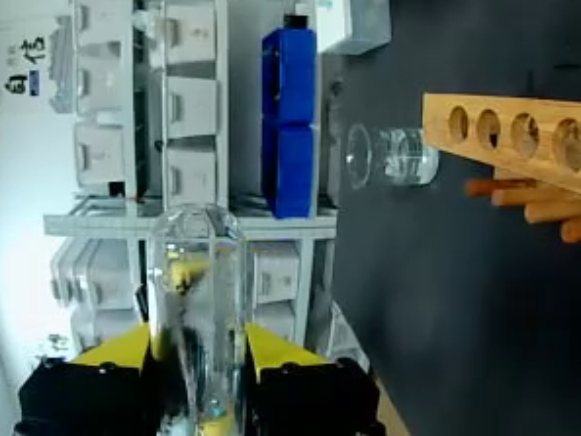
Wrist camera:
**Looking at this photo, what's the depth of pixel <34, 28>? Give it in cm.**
189.4 centimetres

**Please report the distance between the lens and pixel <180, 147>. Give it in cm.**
173.3 centimetres

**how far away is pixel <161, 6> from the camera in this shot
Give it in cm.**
148.9 centimetres

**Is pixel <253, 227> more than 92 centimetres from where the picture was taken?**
Yep

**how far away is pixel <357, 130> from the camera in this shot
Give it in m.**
0.408 metres

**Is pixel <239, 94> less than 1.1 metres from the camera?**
Nope

